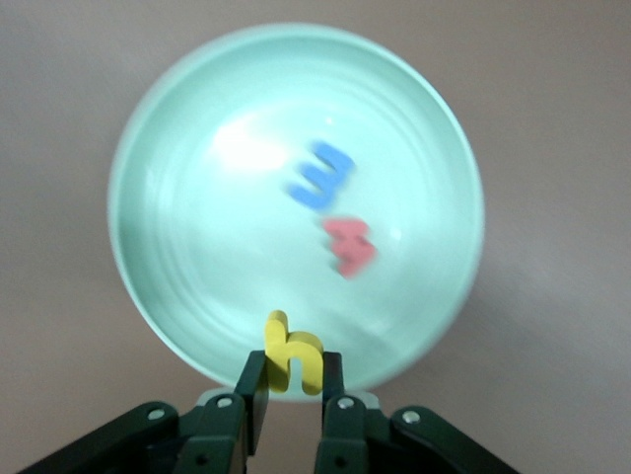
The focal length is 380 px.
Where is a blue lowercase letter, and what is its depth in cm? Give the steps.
Position in the image: (323, 178)
Edges: (304, 205), (336, 149)
Span in the image = sqrt((336 - 304)**2 + (205 - 149)**2) = 64 px
Physical span ~ 3.6 cm
Distance from the camera = focal length * physical span / span in the image = 380 * 3.6 / 64 = 21.4 cm
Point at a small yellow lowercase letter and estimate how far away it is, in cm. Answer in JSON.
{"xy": [289, 355], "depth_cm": 14.8}
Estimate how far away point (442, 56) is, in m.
0.220
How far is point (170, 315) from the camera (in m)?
0.219
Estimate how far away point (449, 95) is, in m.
0.223
